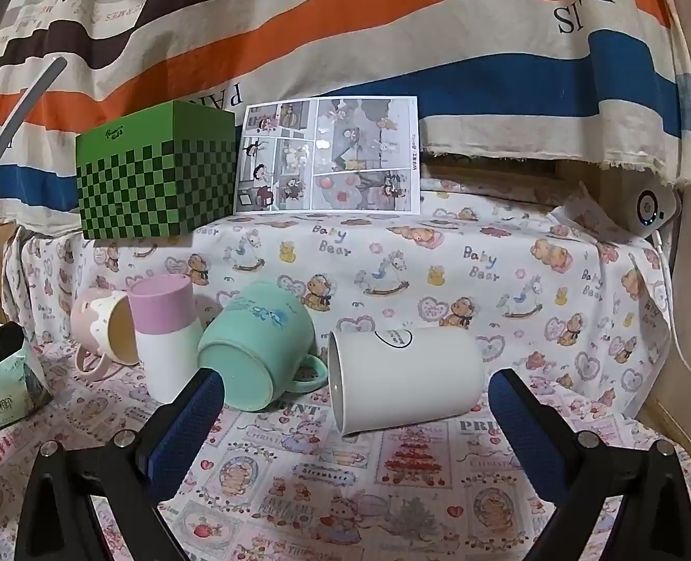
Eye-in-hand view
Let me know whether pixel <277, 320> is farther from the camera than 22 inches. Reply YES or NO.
NO
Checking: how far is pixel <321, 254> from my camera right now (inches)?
11.0 inches.
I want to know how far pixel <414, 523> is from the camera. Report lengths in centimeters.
It's 15.0 centimeters away.
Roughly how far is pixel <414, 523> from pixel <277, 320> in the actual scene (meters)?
Just about 0.187 meters.
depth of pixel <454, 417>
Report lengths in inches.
About 9.7 inches.
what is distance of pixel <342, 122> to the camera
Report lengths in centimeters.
36.2 centimeters or so.
